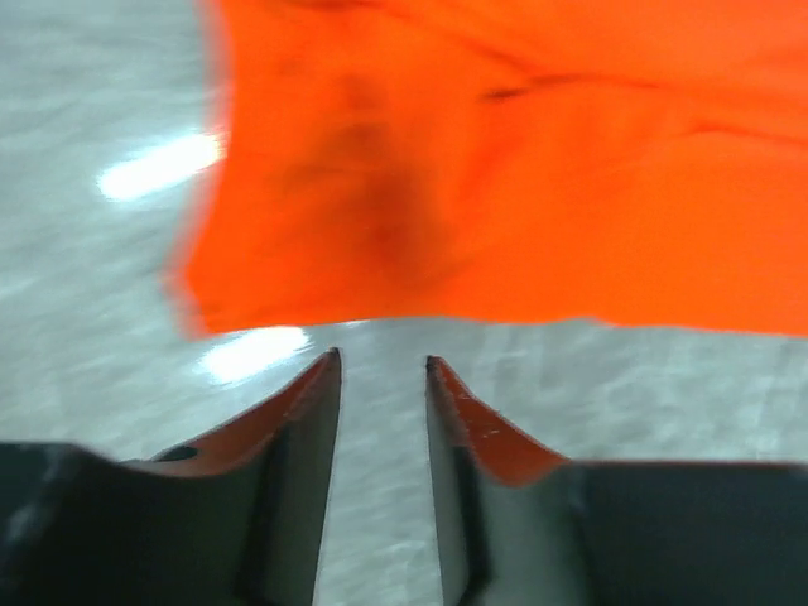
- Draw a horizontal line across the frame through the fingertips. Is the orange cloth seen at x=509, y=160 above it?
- Yes.
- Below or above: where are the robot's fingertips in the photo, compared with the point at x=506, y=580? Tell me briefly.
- The robot's fingertips appear above the point at x=506, y=580 in the photo.
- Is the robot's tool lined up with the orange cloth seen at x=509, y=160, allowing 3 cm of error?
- no
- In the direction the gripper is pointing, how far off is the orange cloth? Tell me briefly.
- Looks like 13.4 cm.
